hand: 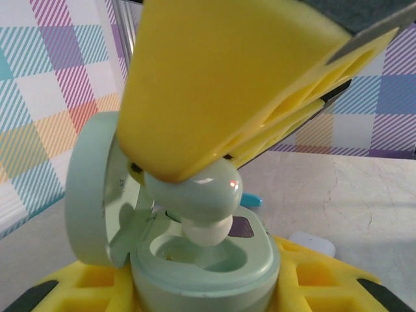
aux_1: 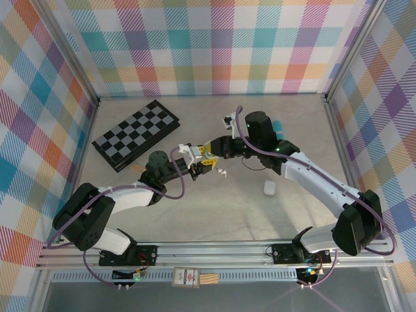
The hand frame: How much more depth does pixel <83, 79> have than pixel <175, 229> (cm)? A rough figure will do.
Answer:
56 cm
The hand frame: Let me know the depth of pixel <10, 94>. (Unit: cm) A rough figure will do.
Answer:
48 cm
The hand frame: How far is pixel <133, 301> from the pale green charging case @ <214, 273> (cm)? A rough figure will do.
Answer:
2 cm
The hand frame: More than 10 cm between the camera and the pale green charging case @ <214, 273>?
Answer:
no
